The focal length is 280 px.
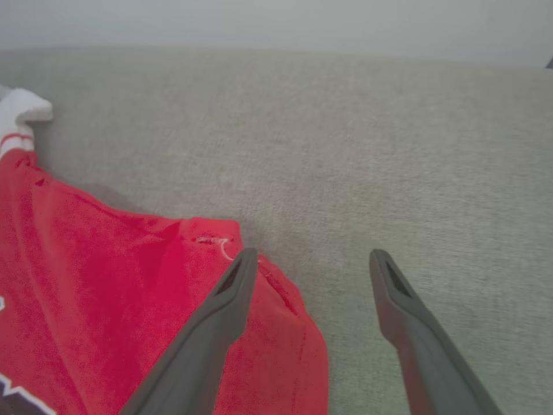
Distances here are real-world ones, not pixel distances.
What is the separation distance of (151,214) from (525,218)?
237mm

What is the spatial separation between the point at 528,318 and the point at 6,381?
0.937 ft

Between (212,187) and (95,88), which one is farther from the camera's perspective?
(95,88)

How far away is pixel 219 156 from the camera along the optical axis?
0.686 ft

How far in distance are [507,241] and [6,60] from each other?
514 mm

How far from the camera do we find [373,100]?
0.718ft

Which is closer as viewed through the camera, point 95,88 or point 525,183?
point 525,183

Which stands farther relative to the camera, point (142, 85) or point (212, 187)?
point (142, 85)

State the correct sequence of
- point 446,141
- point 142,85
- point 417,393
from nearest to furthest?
1. point 417,393
2. point 446,141
3. point 142,85

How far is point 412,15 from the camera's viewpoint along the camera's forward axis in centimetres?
35.4

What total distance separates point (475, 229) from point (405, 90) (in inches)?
4.98

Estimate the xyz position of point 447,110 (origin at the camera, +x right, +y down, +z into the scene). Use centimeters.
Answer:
(13.2, -7.5, 20.4)

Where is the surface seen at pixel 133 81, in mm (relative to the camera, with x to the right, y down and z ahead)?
(-131, -116, 274)

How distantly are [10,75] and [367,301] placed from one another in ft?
1.373

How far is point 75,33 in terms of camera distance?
0.516 m

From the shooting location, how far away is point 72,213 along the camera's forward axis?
181mm

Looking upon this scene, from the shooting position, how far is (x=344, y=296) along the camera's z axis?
6.03 inches

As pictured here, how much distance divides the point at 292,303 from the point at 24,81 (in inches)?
14.05

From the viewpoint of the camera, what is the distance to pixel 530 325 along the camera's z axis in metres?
0.133

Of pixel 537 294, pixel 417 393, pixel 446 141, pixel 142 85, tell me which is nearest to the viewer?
pixel 417 393

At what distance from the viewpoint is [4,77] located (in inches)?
12.47

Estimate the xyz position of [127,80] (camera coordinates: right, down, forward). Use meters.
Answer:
(-0.138, -0.118, 0.277)

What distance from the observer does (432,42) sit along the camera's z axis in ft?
1.234
